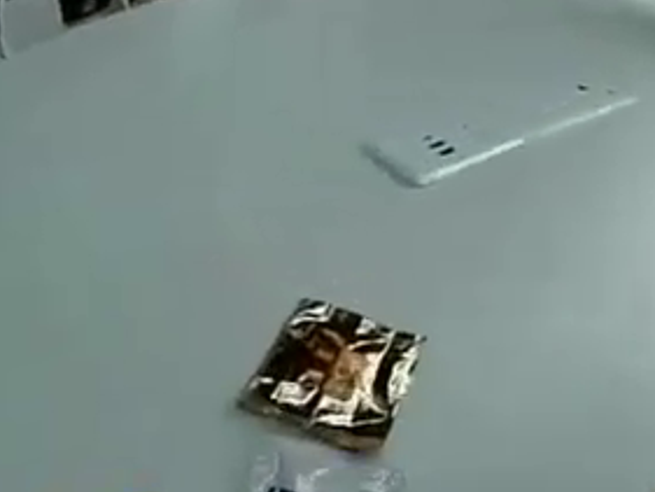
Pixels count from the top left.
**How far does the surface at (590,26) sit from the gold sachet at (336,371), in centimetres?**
63.1 cm

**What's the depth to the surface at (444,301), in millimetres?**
227 mm

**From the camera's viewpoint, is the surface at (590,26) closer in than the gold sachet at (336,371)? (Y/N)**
N

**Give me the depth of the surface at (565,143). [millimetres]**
331 mm

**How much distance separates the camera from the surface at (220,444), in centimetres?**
18.1 cm

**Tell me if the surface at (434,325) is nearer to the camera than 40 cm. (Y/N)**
Y

